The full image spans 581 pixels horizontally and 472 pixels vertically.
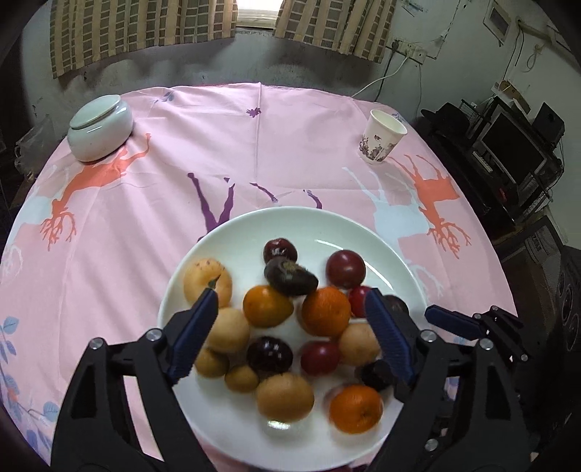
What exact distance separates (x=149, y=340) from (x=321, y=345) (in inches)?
5.32

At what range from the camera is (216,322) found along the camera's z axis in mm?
150

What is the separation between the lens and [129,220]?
21.8 centimetres

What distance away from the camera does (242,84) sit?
450mm

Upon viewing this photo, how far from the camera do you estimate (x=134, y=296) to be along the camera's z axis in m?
0.176

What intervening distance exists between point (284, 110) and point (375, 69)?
78.2 centimetres

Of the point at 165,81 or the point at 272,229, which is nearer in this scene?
the point at 272,229

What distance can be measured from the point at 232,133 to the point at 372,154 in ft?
0.792

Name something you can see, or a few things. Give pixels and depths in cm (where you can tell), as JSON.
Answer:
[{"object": "white lidded bowl", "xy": [100, 126]}, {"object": "white plate", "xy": [366, 249], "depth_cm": 23.5}, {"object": "paper cup", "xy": [382, 135], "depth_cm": 31.7}]

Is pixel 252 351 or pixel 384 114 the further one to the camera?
pixel 384 114

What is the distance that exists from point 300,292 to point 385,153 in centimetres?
29.6

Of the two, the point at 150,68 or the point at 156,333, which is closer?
the point at 156,333

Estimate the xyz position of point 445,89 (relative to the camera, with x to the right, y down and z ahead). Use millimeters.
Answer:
(903, -821, 865)

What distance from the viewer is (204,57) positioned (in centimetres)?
68.1

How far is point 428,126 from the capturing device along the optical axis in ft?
3.221

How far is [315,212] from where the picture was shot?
23.6 centimetres

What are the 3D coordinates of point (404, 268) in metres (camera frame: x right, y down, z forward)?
(0.124, 0.042, 0.219)

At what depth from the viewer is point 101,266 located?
0.593ft
